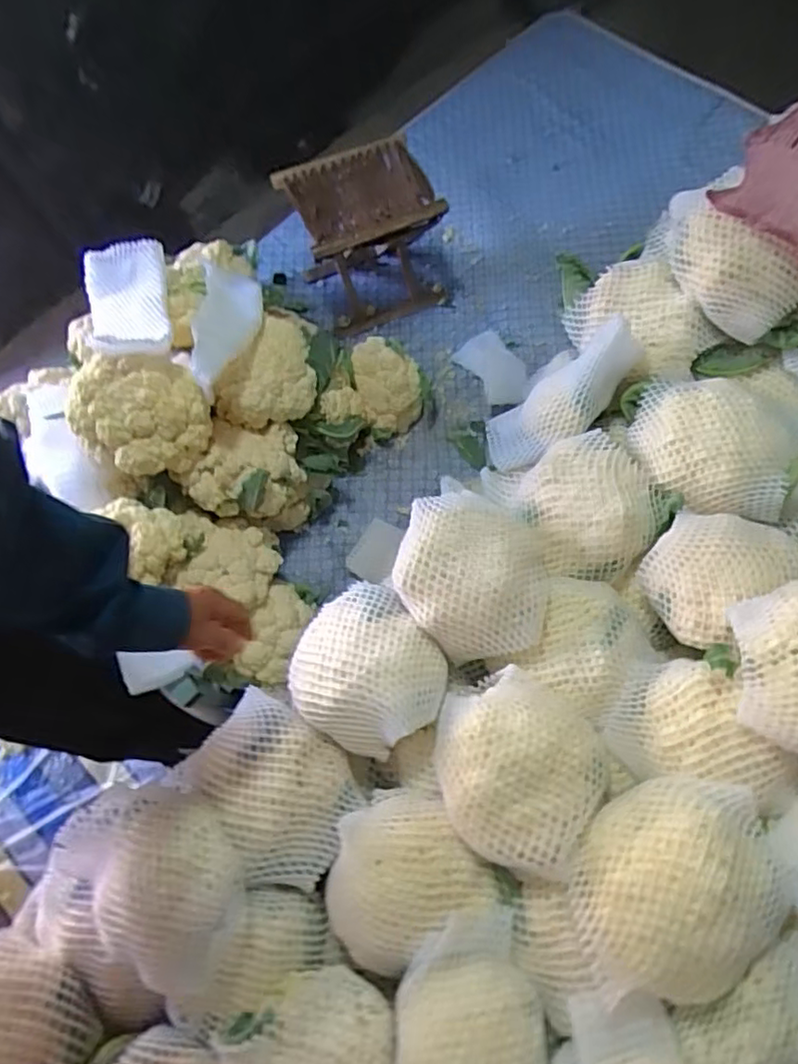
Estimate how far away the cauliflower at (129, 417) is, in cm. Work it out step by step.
Edges: (65, 417), (211, 417)
Real size ≈ 21.4 cm
Size in pixels = 211 − 65 = 146 px
Focal length ≈ 620 px
Depth = focal length × real size ÷ size in pixels = 620 × 21.4 ÷ 146 = 90.9 cm
